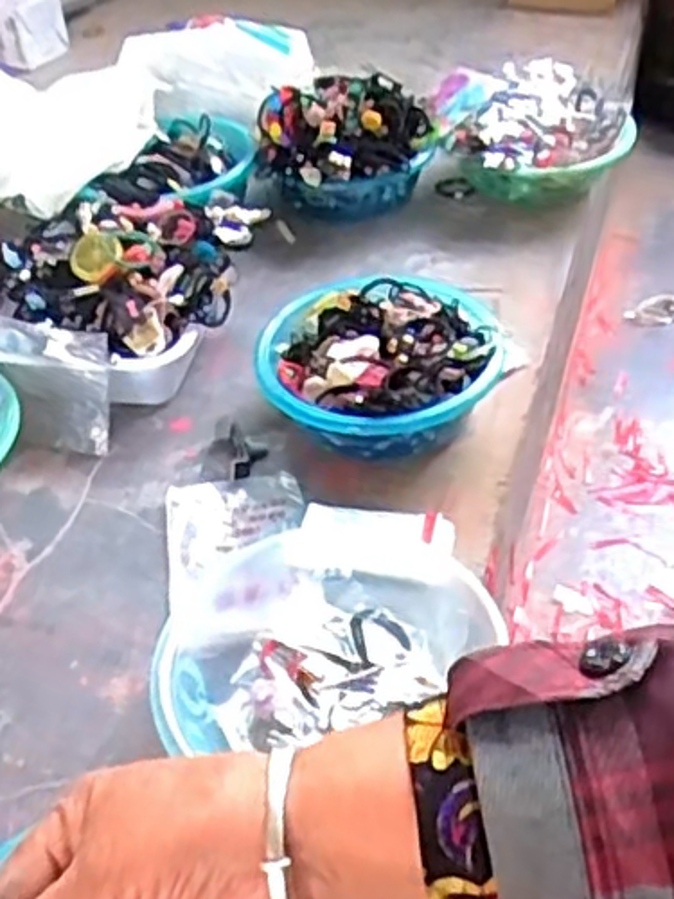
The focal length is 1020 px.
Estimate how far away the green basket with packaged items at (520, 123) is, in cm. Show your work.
Opposite edges: (440, 125), (637, 127)
Physical span ≈ 24.4 cm
Span in the image = √((637 - 440)² + (127 - 125)²) = 197 px
Depth = focal length × physical span / span in the image = 1020 × 24.4 / 197 = 126.3 cm
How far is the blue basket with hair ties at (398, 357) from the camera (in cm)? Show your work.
Opposite edges: (253, 369), (510, 369)
Physical span ≈ 23.9 cm
Span in the image = 510 - 253 = 257 px
Depth = focal length × physical span / span in the image = 1020 × 23.9 / 257 = 94.9 cm
